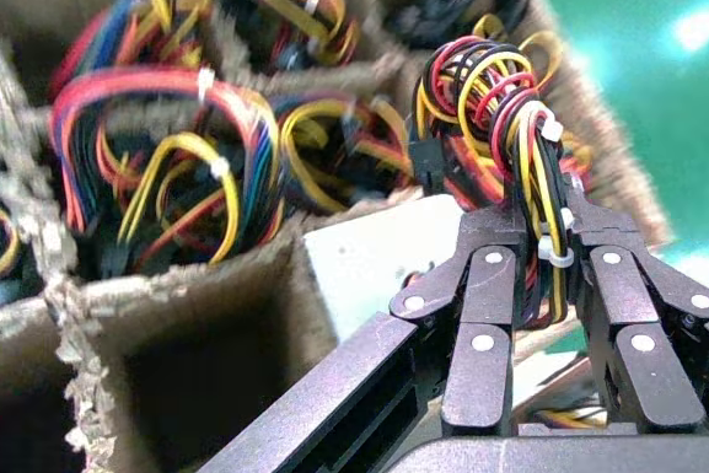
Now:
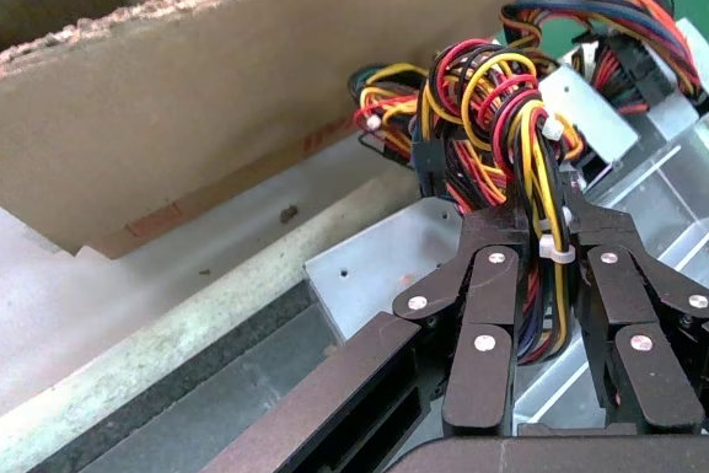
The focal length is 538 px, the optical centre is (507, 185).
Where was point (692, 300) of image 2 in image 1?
on the gripper
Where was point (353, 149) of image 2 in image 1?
hidden
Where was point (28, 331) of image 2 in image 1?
out of view
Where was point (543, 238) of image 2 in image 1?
moved
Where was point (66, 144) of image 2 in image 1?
out of view
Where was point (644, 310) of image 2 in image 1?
on the gripper
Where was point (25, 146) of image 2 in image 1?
out of view
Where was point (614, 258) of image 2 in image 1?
on the gripper
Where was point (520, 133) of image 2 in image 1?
moved
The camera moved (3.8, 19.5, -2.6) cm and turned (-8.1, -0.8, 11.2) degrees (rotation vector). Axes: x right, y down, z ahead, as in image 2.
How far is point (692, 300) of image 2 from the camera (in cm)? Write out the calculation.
Match in image 1: it moves with the camera, so can't triangulate
Depth ~ 10.4 cm
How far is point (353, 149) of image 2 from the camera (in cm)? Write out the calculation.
Match in image 1: hidden, so can't triangulate
Depth ~ 47.8 cm
